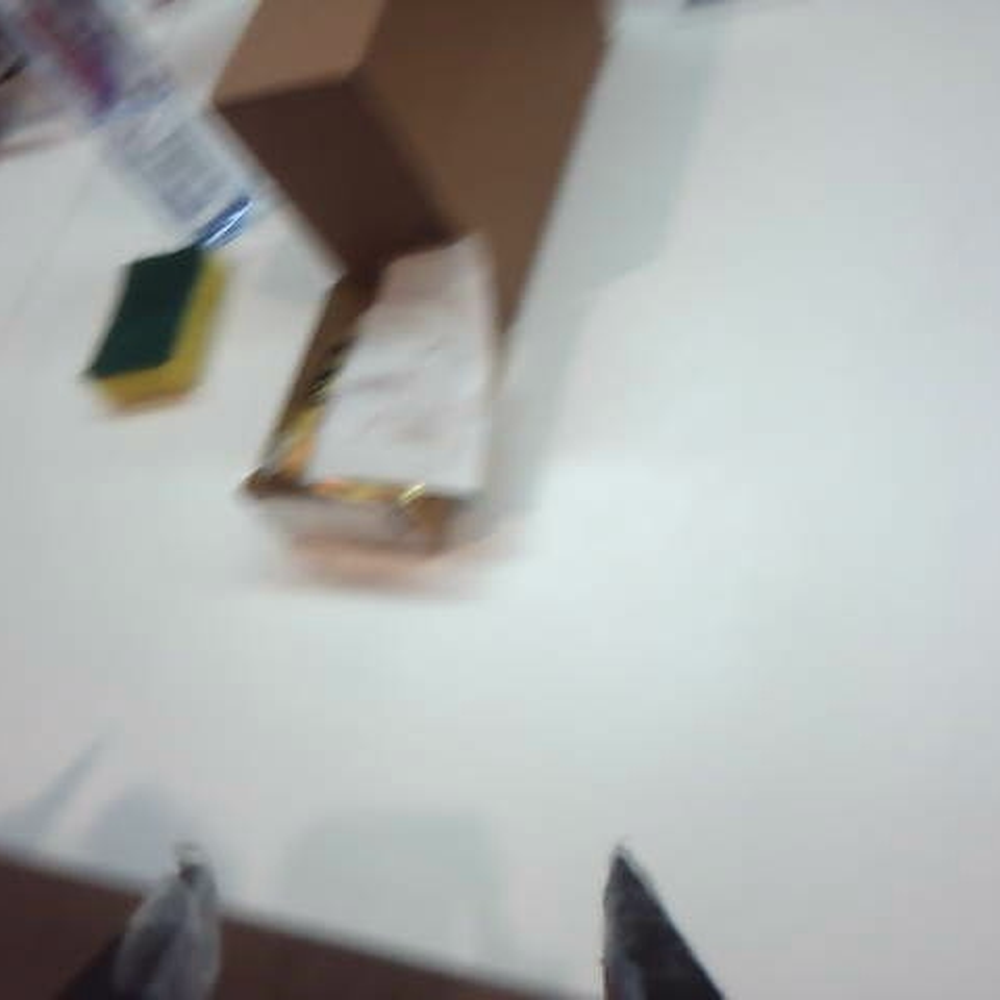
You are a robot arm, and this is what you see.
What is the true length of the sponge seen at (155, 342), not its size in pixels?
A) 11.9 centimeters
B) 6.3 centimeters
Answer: A
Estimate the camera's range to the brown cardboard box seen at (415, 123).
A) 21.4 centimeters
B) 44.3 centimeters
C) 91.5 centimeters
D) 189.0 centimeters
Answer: B
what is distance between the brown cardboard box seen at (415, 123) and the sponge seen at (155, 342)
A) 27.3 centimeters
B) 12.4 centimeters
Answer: A
